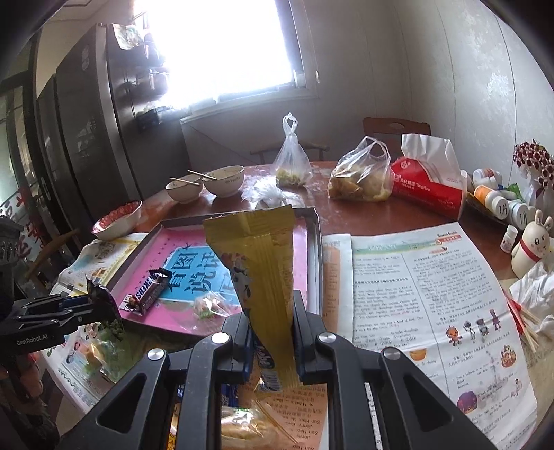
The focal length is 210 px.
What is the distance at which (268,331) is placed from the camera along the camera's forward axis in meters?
0.086

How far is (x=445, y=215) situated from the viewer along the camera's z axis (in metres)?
0.314

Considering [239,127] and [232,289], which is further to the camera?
[239,127]

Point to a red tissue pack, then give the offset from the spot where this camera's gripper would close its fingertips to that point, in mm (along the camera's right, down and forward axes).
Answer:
(429, 183), offset (307, -154, 199)

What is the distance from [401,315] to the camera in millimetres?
195

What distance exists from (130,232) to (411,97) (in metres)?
1.554

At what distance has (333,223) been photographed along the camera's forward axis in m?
0.361

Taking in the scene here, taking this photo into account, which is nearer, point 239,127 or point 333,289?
point 333,289

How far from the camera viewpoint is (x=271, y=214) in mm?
77

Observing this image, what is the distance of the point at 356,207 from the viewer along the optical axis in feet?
1.297

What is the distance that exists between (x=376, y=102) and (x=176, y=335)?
142.8 cm

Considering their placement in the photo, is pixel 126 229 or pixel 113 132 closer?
pixel 126 229

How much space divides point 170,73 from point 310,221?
1.191m

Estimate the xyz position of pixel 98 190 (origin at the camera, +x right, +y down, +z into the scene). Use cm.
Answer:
(-93.9, -27.9, 82.4)

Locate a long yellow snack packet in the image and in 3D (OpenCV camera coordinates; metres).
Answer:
(263,277), at (-0.004, 0.013, 0.081)

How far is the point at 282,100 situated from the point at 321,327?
1.332 m

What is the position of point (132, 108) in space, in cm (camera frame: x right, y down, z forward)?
(-71.2, -67.1, 73.2)

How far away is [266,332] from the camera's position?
0.283 ft

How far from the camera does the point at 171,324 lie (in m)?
0.217
